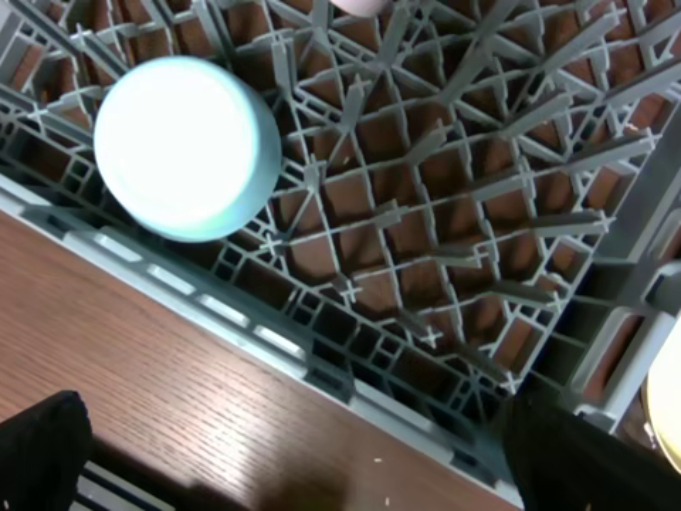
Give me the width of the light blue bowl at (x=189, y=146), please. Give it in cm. 11.3 cm
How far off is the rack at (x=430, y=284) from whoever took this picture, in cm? 34.9 cm
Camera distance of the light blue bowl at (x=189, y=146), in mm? 265 mm
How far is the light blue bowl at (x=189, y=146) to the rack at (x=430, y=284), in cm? 20.2 cm
